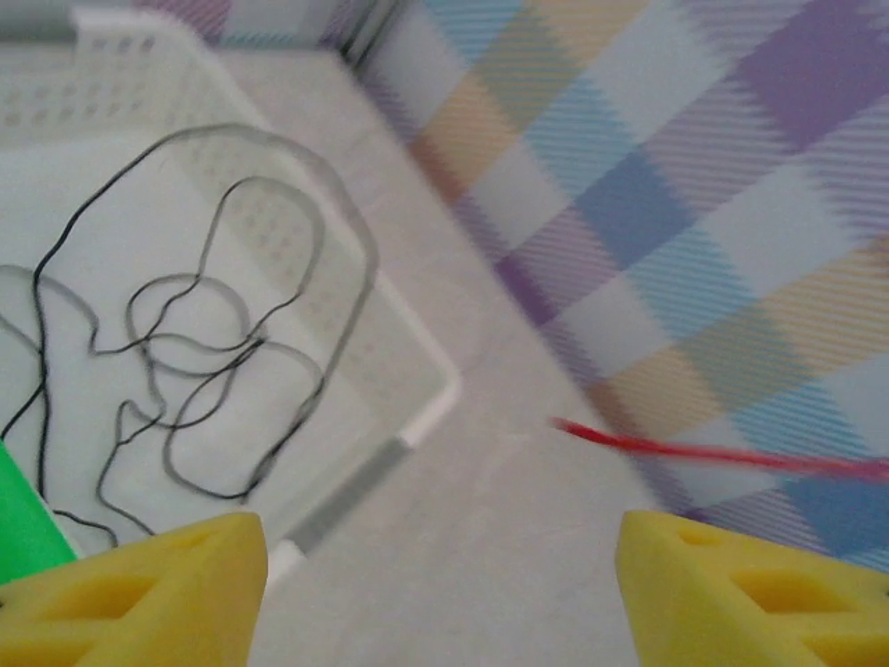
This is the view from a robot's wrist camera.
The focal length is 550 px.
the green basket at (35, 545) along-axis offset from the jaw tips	6 cm.
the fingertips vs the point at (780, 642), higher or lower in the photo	Higher.
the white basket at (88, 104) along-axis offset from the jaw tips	29 cm.
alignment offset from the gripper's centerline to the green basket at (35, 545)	Left 13 cm, down 6 cm.
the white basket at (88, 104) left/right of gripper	Left.
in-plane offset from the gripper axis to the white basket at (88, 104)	Left 22 cm, up 5 cm.
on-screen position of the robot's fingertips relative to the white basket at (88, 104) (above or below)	Below.
